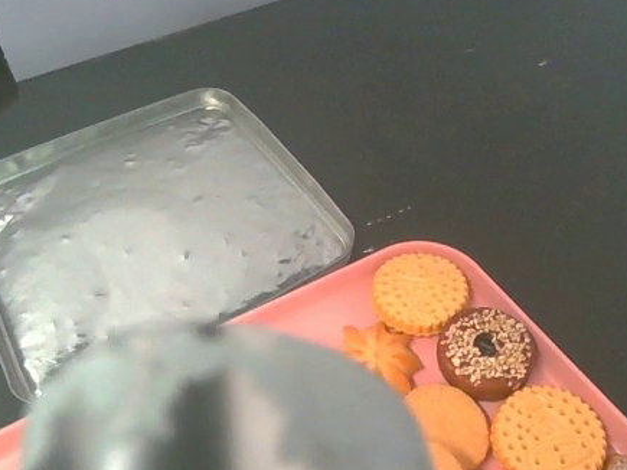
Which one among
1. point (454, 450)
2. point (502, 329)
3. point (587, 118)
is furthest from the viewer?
point (587, 118)

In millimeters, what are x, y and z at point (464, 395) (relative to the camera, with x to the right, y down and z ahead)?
(67, 71, 269)

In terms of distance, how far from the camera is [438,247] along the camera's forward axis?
1.064 ft

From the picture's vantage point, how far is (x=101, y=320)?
1.047ft

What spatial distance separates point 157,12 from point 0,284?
32.0 centimetres

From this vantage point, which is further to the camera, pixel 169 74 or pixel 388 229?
pixel 169 74

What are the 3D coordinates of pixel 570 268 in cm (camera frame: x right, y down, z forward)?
(13.8, 1.8, 32.7)

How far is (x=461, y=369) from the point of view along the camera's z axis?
0.879 feet

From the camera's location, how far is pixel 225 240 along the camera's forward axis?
35.2cm

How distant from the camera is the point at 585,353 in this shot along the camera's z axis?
29.0 centimetres

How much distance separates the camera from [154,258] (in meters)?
0.346

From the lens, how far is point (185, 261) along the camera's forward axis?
343 millimetres

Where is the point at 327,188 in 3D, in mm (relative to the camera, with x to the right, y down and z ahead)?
(9, -28, 382)

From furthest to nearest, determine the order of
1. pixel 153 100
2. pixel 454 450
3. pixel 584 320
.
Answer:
pixel 153 100 > pixel 584 320 > pixel 454 450

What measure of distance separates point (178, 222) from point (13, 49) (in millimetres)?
272

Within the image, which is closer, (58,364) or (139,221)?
(58,364)

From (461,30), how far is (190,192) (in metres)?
0.263

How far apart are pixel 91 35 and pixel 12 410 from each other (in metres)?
0.365

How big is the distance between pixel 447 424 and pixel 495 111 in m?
0.243

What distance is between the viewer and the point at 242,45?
19.63 inches

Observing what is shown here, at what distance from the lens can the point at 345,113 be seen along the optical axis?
1.415ft

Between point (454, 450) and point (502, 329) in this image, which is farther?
point (502, 329)

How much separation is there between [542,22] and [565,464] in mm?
383
